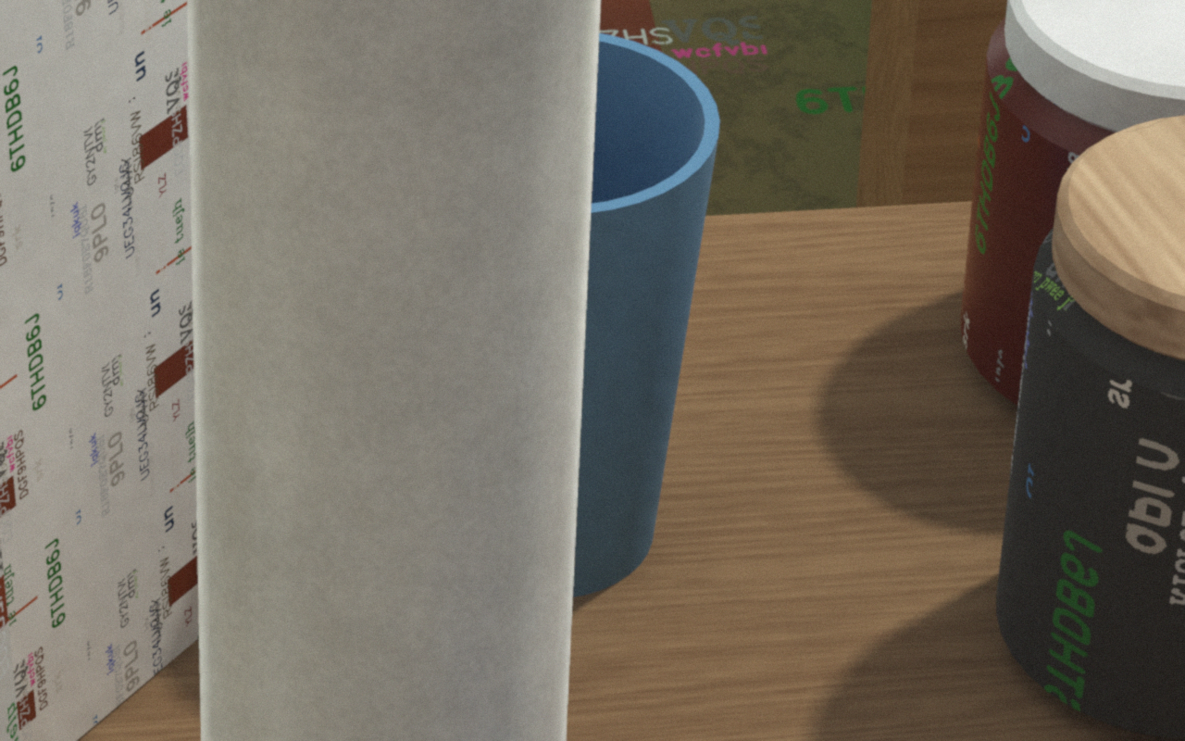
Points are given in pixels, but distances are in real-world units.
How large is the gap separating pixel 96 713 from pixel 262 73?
17.11 inches

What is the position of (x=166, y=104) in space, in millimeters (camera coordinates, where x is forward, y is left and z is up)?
(719, 82, 51)

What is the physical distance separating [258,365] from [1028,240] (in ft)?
1.561

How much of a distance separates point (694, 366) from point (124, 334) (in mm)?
187

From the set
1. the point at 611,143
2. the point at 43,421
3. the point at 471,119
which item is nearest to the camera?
the point at 471,119

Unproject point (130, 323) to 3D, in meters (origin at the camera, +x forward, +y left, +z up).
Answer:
(0.736, 0.091, 0.009)

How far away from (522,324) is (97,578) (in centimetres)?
39.5

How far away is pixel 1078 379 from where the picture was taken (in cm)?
73.9

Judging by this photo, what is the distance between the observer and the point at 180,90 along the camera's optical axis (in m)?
0.721

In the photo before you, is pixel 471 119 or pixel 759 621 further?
pixel 759 621

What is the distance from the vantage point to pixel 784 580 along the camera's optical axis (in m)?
0.823

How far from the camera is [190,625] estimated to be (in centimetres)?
79.8

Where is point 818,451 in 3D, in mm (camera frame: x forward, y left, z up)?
(859, -52, -19)

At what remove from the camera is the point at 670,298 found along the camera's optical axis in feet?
2.535

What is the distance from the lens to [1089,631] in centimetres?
76.9

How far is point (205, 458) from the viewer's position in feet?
1.304

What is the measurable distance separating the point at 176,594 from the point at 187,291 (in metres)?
0.074

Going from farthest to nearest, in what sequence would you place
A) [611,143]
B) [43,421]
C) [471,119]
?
[611,143] → [43,421] → [471,119]

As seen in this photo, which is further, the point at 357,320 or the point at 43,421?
the point at 43,421

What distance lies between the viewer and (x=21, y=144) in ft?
2.248

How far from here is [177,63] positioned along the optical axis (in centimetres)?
71.7

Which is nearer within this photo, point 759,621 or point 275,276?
point 275,276

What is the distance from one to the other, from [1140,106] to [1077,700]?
0.420ft
